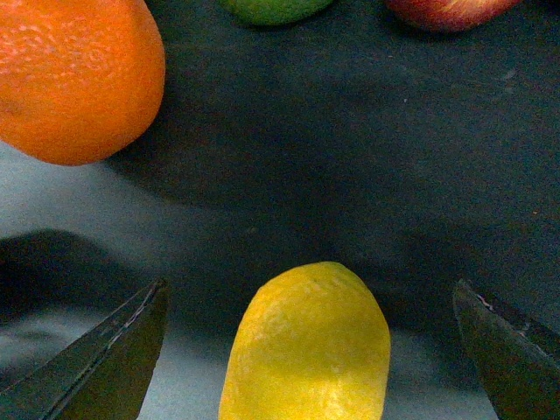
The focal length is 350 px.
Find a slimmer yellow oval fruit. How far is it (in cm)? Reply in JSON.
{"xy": [310, 354], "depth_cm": 9.2}
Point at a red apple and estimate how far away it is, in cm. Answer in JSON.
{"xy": [429, 15], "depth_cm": 14.2}
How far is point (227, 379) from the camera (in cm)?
10.0
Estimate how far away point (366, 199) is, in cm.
15.0
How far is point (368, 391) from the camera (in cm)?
9.2
